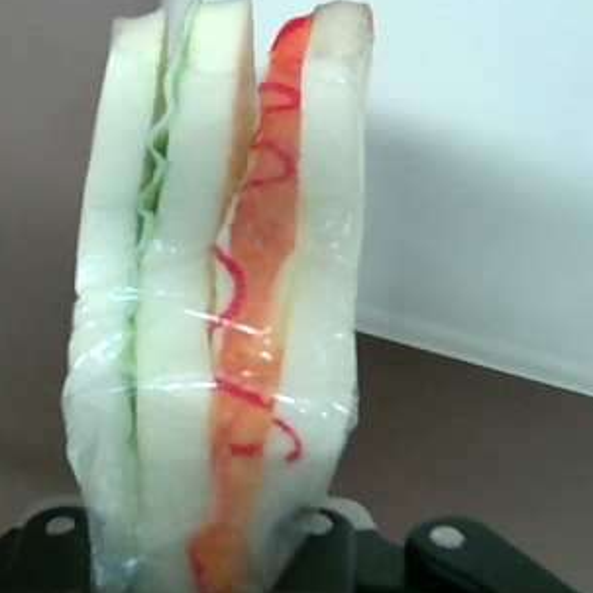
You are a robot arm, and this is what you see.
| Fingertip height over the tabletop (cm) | 21.4 |
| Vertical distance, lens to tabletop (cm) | 35.0 |
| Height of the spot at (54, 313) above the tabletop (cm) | 0.0 |
